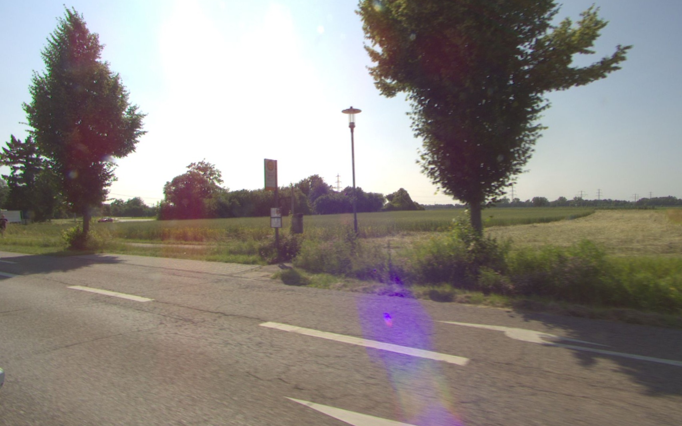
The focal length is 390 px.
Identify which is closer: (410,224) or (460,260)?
(460,260)

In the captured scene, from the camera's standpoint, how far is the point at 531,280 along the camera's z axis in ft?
27.1

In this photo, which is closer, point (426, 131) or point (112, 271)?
point (426, 131)

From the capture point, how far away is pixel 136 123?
68.1 feet

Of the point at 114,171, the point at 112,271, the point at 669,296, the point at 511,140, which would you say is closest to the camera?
the point at 669,296

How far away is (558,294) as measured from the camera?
8062 millimetres

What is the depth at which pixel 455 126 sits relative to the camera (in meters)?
9.34

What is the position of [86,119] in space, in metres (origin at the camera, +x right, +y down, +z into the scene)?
(-12.37, -4.38, 19.58)

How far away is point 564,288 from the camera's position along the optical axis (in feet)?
26.3

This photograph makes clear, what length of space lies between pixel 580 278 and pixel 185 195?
226 feet

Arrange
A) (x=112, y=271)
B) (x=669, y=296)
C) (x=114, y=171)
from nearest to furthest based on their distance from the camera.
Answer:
(x=669, y=296)
(x=112, y=271)
(x=114, y=171)

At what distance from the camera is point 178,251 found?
17.1m

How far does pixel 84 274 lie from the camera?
1113cm

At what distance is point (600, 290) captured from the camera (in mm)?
7575

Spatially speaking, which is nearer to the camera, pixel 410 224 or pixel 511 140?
pixel 511 140

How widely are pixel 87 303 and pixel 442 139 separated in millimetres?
8120

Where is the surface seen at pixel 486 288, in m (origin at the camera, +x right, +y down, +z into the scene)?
(3.26, 1.63, 8.67)

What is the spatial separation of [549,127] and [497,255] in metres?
3.50

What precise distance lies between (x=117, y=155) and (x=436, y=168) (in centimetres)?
1990

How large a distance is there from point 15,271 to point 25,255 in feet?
20.5

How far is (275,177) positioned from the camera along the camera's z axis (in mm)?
13358

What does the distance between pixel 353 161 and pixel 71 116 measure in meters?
16.1

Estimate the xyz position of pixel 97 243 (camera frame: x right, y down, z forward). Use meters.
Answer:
(-11.94, 1.45, 19.67)
